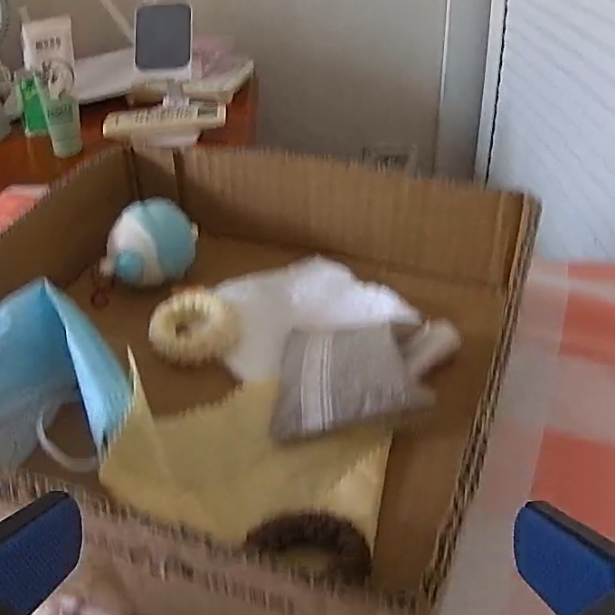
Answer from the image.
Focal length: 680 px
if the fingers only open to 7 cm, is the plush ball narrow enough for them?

yep

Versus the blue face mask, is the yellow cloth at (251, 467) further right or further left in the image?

right

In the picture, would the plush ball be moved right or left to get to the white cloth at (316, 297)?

right

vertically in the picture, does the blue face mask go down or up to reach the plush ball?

up

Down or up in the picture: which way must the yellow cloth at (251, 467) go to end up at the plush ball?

up

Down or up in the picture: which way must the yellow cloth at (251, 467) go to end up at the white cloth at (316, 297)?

up

